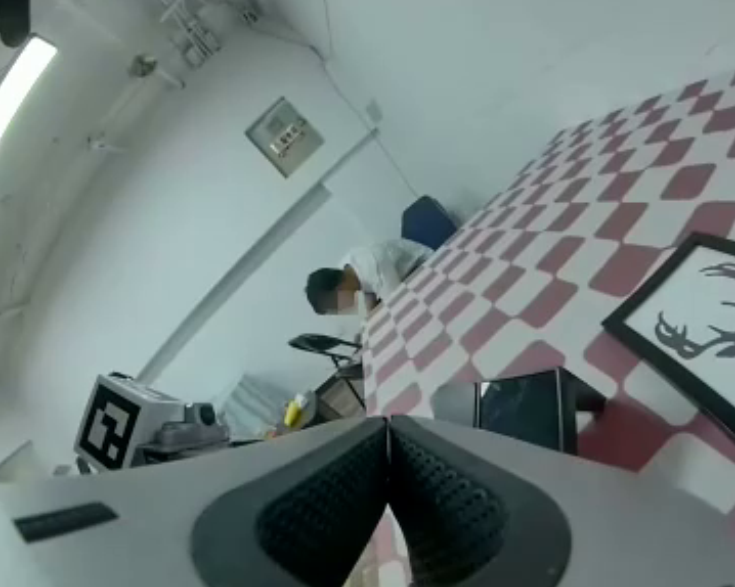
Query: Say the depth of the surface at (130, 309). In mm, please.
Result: 2684 millimeters
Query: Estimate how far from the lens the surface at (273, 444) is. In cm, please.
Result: 9.1 centimeters
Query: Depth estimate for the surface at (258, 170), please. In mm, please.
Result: 2456 millimeters
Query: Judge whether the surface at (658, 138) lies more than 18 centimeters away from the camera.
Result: Yes
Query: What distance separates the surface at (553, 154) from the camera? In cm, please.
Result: 79.3 centimeters
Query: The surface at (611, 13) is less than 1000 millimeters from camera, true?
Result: Yes
